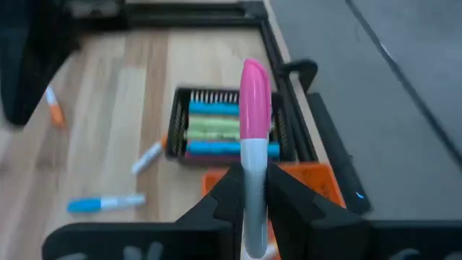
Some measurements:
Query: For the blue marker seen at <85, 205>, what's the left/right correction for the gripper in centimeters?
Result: left: 18.0
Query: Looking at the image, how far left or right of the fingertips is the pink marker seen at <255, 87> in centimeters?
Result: right: 0.1
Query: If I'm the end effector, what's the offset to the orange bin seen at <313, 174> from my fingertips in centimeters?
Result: right: 8.8, down: 9.4, forward: 15.2
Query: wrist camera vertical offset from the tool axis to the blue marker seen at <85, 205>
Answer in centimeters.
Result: down: 12.0
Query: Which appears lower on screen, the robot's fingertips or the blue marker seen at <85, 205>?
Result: the blue marker seen at <85, 205>
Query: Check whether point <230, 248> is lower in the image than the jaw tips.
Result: yes
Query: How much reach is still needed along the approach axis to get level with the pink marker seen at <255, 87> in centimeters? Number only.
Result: 1.6
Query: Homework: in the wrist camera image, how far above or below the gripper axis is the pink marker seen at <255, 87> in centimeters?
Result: up: 3.5
